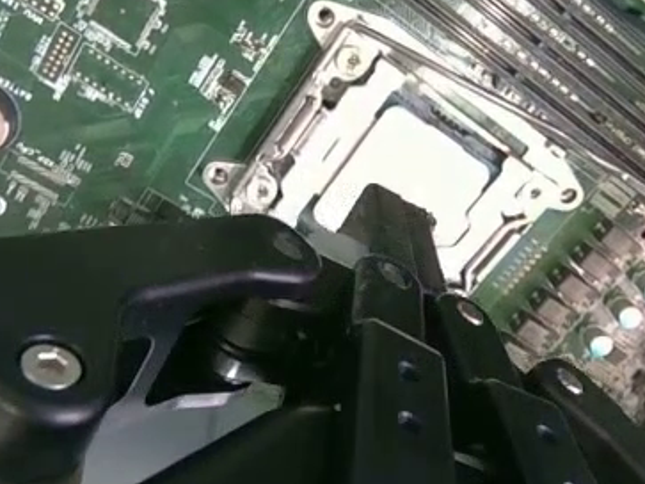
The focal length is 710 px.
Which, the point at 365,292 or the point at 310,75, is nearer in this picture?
the point at 365,292

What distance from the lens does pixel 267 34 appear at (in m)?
0.200

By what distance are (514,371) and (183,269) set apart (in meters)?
0.056

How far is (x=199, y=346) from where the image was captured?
0.111m

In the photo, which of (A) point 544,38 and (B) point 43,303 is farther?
(A) point 544,38

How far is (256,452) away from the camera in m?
0.080

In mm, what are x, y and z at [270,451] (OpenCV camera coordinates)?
(-6, 24, 81)

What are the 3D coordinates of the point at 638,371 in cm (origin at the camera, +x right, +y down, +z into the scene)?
(11.7, 4.8, 25.6)

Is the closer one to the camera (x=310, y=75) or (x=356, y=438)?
(x=356, y=438)

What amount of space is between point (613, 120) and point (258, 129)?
0.352 ft

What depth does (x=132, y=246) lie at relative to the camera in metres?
0.097

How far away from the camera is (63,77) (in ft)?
0.666

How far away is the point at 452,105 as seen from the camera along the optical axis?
20.6cm

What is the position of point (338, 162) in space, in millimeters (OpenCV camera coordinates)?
(5, -23, 209)

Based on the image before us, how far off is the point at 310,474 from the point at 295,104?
14.1 centimetres

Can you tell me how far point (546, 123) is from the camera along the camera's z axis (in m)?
0.213

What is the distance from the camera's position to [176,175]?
0.712 feet

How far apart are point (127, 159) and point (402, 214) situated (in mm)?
99

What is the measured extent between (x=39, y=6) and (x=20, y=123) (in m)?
0.034

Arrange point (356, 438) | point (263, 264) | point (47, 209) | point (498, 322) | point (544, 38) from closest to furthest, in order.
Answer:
point (356, 438) < point (263, 264) < point (544, 38) < point (47, 209) < point (498, 322)

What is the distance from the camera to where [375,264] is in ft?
0.416

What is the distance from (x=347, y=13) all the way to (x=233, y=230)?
0.106 metres

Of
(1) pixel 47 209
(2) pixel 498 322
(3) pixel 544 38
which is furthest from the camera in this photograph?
(2) pixel 498 322
